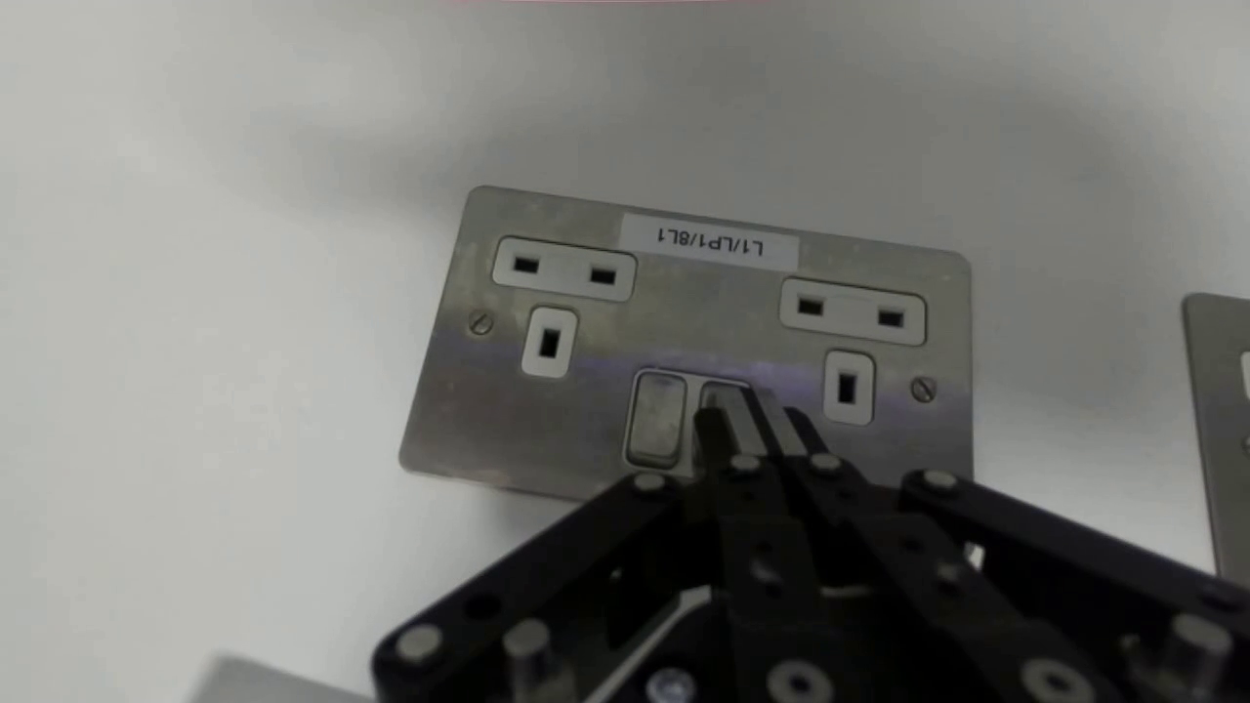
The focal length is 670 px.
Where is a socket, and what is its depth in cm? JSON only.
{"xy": [699, 326], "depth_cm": 18.3}
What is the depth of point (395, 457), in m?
0.173
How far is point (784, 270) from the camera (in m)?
0.189
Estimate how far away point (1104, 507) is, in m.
0.169
